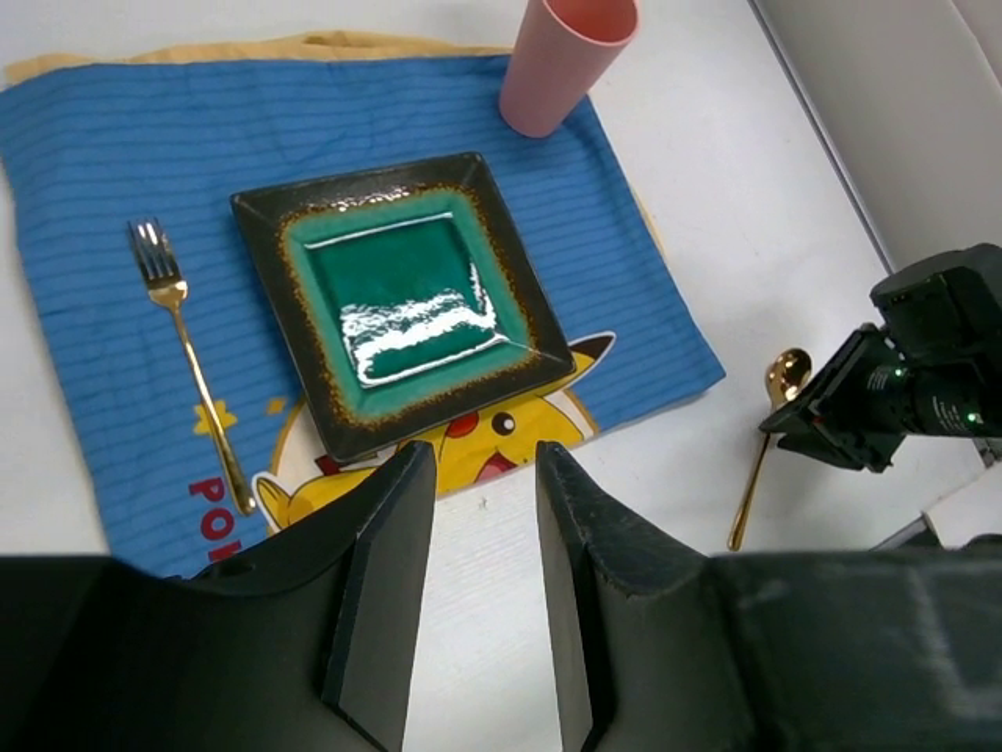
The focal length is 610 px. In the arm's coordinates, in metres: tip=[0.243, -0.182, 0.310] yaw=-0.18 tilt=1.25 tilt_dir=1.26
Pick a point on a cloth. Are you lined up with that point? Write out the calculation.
Cloth: pixel (110, 144)
Spot straight below the gripper: (348, 545)
Gap right in the image ≈ -0.182 m
Gap up in the image ≈ 0.260 m
Image right, in the arm's axes = (cos(yaw), sin(yaw)) = (cos(-0.18), sin(-0.18)) = (0.984, -0.179)
Image up, in the arm's axes = (-sin(yaw), cos(yaw)) = (0.179, 0.984)
Move = gap right × image right + gap up × image up = -0.182 × (0.984, -0.179) + 0.260 × (0.179, 0.984) = (-0.133, 0.288) m
Target = tip + move = (0.243, -0.182) + (-0.133, 0.288) = (0.110, 0.106) m
Length of the move = √((-0.133)² + 0.288²) = 0.317 m
Lined up (within 0.02 m)? 0.317 ≥ 0.02, so no
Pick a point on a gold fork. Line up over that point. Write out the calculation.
Gold fork: pixel (151, 246)
Spot straight below the gripper: (348, 545)
Gap right in the image ≈ -0.149 m
Gap up in the image ≈ 0.194 m
Image right, in the arm's axes = (cos(yaw), sin(yaw)) = (cos(-0.18), sin(-0.18)) = (0.984, -0.179)
Image up, in the arm's axes = (-sin(yaw), cos(yaw)) = (0.179, 0.984)
Move = gap right × image right + gap up × image up = -0.149 × (0.984, -0.179) + 0.194 × (0.179, 0.984) = (-0.112, 0.218) m
Target = tip + move = (0.243, -0.182) + (-0.112, 0.218) = (0.131, 0.036) m
Length of the move = √((-0.112)² + 0.218²) = 0.245 m
Lined up already (within 0.02 m)? 0.245 ≥ 0.02, so no
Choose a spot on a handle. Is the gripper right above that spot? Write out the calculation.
Handle: pixel (245, 502)
Spot straight below the gripper: (348, 545)
Gap right in the image ≈ -0.069 m
Gap up in the image ≈ 0.026 m
Image right, in the arm's axes = (cos(yaw), sin(yaw)) = (cos(-0.18), sin(-0.18)) = (0.984, -0.179)
Image up, in the arm's axes = (-sin(yaw), cos(yaw)) = (0.179, 0.984)
Move = gap right × image right + gap up × image up = -0.069 × (0.984, -0.179) + 0.026 × (0.179, 0.984) = (-0.063, 0.038) m
Target = tip + move = (0.243, -0.182) + (-0.063, 0.038) = (0.180, -0.144) m
Length of the move = √((-0.063)² + 0.038²) = 0.074 m
Lined up (within 0.02 m)? 0.074 ≥ 0.02, so no
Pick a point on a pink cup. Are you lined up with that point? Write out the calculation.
Pink cup: pixel (572, 39)
Spot straight below the gripper: (348, 545)
Gap right in the image ≈ 0.121 m
Gap up in the image ≈ 0.354 m
Image right, in the arm's axes = (cos(yaw), sin(yaw)) = (cos(-0.18), sin(-0.18)) = (0.984, -0.179)
Image up, in the arm's axes = (-sin(yaw), cos(yaw)) = (0.179, 0.984)
Move = gap right × image right + gap up × image up = 0.121 × (0.984, -0.179) + 0.354 × (0.179, 0.984) = (0.182, 0.327) m
Target = tip + move = (0.243, -0.182) + (0.182, 0.327) = (0.425, 0.145) m
Length of the move = √(0.182² + 0.327²) = 0.374 m
Lined up (within 0.02 m)? 0.374 ≥ 0.02, so no
